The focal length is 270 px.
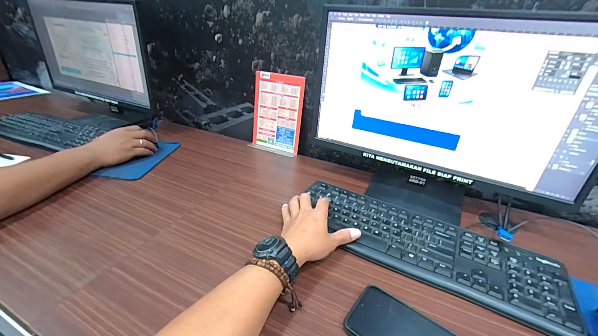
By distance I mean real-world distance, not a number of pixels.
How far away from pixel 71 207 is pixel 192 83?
0.519 meters

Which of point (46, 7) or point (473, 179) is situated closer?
point (473, 179)

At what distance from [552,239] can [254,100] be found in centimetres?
74.2

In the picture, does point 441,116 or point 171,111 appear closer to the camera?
point 441,116

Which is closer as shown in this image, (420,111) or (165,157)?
(420,111)

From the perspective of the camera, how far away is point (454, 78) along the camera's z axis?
47.2 centimetres

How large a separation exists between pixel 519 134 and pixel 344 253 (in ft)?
1.169

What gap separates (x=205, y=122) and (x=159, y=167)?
0.307m

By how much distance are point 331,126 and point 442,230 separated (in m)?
0.308

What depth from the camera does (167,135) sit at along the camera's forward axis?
0.842 m

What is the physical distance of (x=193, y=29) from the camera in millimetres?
802

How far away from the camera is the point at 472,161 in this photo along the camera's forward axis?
0.506 m

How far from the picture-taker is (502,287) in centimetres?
37.9

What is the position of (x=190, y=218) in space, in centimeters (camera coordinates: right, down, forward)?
(-20.1, 9.3, 50.1)

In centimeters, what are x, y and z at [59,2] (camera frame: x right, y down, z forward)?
(-66.8, -46.3, 75.5)

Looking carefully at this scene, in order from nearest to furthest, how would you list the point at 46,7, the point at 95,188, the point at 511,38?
the point at 511,38 → the point at 95,188 → the point at 46,7

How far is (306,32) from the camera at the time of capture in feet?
2.180

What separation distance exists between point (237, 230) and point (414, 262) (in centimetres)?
30.0

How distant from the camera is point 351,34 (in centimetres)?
53.0

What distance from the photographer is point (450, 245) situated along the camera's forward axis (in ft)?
1.467

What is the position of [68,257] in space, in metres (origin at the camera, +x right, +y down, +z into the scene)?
(-0.342, 0.133, 0.401)

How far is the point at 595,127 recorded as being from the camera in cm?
40.7

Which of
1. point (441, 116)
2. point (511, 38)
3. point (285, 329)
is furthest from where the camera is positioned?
point (441, 116)
